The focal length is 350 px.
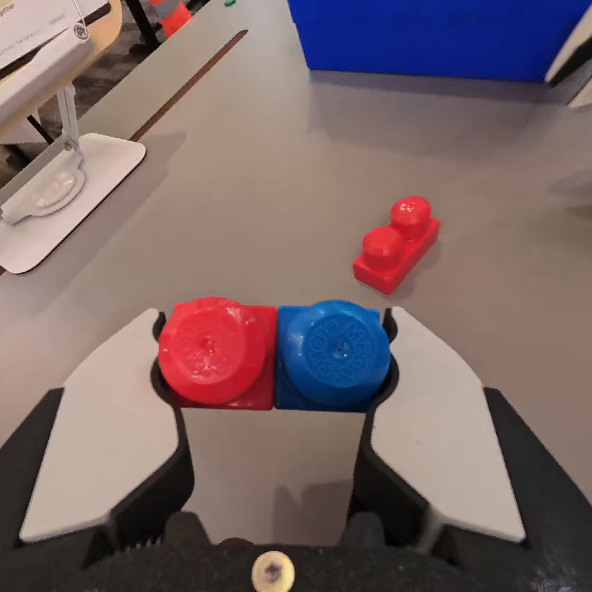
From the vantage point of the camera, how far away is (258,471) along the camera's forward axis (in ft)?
0.69

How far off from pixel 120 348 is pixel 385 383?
0.251ft

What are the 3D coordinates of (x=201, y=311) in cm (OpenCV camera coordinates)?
(-2.3, 0.4, 8.4)

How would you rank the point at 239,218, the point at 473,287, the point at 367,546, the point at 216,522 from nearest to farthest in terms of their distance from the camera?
1. the point at 367,546
2. the point at 216,522
3. the point at 473,287
4. the point at 239,218

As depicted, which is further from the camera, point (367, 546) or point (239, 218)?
point (239, 218)

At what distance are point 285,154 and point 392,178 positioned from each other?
122 millimetres

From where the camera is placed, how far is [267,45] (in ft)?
1.78

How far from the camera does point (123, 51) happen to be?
2.90 meters

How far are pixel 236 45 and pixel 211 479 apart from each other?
61.3 centimetres

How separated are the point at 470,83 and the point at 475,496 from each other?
0.42m

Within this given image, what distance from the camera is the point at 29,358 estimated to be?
0.31 m

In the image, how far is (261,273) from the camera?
30.3 cm

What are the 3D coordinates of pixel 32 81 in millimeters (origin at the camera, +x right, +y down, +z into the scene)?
(-232, -185, 317)

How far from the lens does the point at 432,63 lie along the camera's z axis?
38.7 cm

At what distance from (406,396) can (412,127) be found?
343 millimetres

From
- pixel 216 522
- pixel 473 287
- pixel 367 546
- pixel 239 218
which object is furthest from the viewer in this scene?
pixel 239 218

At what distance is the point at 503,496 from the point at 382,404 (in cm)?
2.8

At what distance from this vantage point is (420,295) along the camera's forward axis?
25.5cm

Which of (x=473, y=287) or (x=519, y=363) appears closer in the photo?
(x=519, y=363)

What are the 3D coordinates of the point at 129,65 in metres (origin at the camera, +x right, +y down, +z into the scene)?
(-1.237, -1.674, 2.712)

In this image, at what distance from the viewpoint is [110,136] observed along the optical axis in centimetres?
51.6

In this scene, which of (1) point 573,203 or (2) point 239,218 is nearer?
(1) point 573,203

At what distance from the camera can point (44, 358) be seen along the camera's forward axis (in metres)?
0.30
